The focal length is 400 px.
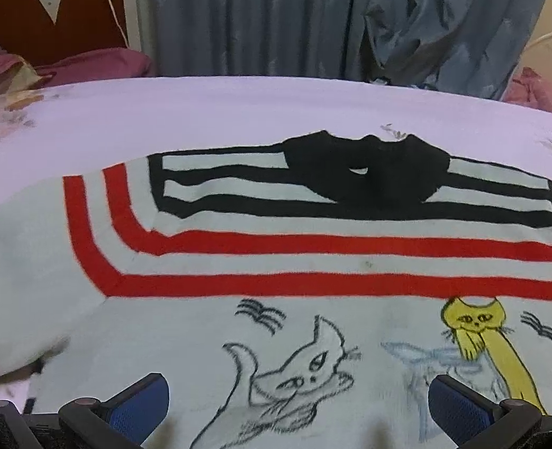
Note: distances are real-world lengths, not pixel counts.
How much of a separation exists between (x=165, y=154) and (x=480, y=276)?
0.28 m

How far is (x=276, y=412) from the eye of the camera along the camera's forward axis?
18.5 centimetres

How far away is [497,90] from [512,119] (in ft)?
3.24

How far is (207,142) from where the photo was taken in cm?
37.2

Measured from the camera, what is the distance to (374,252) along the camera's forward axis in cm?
26.9

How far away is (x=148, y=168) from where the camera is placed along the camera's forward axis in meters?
0.33

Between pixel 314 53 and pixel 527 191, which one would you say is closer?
pixel 527 191

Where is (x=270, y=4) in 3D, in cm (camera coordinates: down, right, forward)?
(-80.4, -3.2, 128.5)

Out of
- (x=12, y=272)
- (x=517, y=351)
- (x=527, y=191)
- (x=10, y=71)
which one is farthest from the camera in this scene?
(x=10, y=71)

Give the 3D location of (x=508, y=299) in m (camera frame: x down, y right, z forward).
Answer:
(0.047, 0.159, 0.234)

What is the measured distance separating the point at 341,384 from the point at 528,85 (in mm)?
1632

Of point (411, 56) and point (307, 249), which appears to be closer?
point (307, 249)

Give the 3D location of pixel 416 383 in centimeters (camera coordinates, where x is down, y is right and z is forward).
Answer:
(8.5, 7.6, 19.4)

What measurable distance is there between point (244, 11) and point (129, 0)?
45.5cm

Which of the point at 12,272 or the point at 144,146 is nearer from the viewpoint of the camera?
the point at 12,272

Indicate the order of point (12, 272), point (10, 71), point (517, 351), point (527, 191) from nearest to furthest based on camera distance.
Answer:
1. point (517, 351)
2. point (12, 272)
3. point (527, 191)
4. point (10, 71)

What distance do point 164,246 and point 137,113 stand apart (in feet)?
0.75

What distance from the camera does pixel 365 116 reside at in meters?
0.42

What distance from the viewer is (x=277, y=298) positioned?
238 mm

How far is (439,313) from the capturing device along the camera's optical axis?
0.23 metres

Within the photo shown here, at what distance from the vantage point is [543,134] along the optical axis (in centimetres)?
42.9

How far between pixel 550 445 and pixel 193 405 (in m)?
0.17

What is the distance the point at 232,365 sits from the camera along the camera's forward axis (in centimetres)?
20.5
